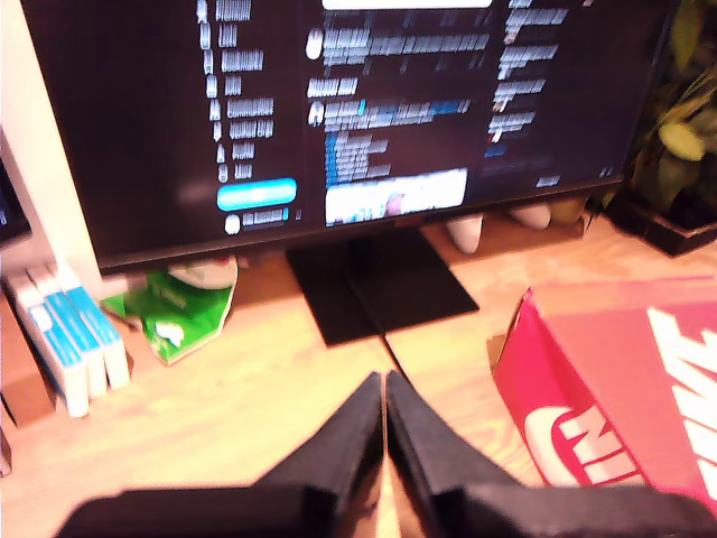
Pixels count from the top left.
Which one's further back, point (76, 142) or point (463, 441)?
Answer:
point (76, 142)
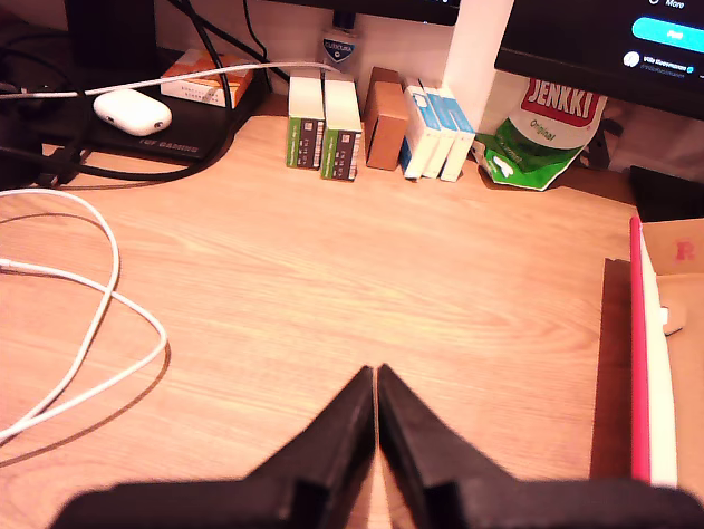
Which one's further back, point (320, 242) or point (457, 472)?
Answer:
point (320, 242)
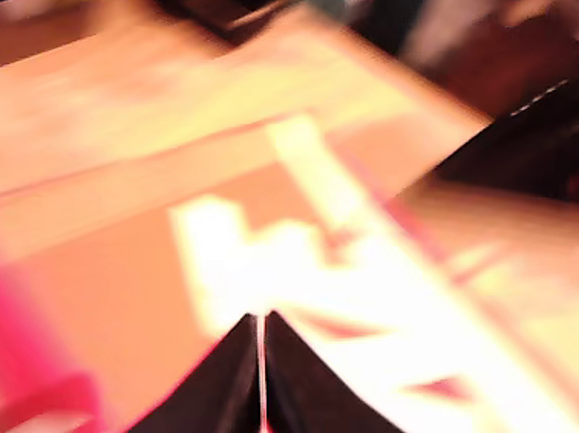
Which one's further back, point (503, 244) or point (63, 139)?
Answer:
point (503, 244)
